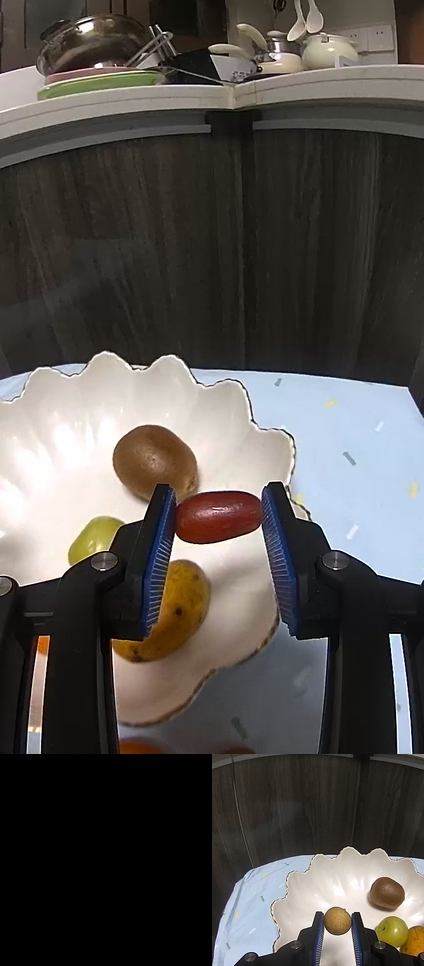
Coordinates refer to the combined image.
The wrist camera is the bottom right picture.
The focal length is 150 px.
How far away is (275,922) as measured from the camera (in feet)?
0.556

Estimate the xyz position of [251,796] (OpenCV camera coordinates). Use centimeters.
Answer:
(-16.9, -16.2, 33.2)

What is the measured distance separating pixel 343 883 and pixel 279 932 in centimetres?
15.5

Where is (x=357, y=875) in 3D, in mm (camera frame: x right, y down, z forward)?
(75, 29, 282)

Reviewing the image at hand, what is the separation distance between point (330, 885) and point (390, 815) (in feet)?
1.230

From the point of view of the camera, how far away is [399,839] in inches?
19.01

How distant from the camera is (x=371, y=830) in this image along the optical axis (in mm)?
573

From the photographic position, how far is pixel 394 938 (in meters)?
0.161

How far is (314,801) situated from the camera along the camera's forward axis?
0.460m

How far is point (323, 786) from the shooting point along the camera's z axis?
0.452 meters

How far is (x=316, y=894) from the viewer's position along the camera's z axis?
25.1cm

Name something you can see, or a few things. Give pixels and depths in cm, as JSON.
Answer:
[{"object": "white scalloped bowl", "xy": [339, 878], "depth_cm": 27.6}, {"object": "green apple", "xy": [392, 931], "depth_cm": 16.5}, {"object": "yellow-orange mango", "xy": [418, 941], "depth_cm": 15.1}, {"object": "small round tan fruit", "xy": [337, 920], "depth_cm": 10.0}, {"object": "brown kiwi", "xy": [387, 892], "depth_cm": 21.9}]

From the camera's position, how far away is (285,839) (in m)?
0.460

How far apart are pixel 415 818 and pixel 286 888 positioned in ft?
1.437

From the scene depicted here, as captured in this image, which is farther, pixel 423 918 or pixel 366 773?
pixel 366 773

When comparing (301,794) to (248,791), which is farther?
(301,794)

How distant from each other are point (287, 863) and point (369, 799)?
15.45 inches

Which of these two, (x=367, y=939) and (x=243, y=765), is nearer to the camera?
(x=367, y=939)
